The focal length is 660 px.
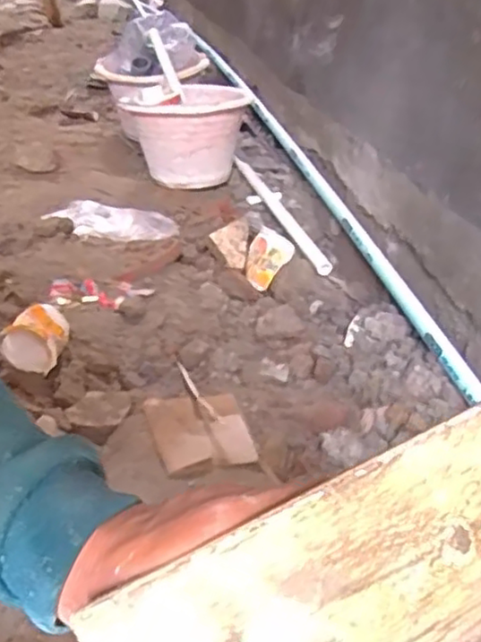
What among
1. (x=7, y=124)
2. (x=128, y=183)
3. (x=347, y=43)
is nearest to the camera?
(x=347, y=43)

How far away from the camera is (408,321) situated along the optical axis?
85.8 cm

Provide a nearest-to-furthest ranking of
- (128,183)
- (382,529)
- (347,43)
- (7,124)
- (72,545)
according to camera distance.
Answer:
(382,529) < (72,545) < (347,43) < (128,183) < (7,124)

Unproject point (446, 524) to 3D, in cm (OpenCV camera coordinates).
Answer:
(6.9, 6.8, 22.8)

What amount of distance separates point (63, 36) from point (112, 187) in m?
1.67

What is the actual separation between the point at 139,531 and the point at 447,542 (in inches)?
4.30

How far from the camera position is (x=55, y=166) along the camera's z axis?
4.359ft

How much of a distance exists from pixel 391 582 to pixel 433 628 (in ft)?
0.07

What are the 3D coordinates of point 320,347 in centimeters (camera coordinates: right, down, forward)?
(10.5, 3.3, 89.3)

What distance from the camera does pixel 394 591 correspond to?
0.752ft

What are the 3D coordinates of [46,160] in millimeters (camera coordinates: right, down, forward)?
(-400, -331, 1337)

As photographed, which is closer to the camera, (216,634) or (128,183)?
(216,634)

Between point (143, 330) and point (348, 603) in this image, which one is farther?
point (143, 330)

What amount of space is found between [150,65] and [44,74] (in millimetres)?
765

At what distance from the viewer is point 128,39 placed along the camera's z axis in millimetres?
1453

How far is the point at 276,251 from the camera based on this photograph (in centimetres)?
104.1

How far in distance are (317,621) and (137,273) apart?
84.3cm

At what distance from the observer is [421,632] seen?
230 mm

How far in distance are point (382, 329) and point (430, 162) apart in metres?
0.23

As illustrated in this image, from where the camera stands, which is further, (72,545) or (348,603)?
(72,545)

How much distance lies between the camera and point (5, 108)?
67.62 inches

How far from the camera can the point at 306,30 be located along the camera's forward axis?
4.312ft

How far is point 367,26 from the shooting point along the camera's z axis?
108.8 cm
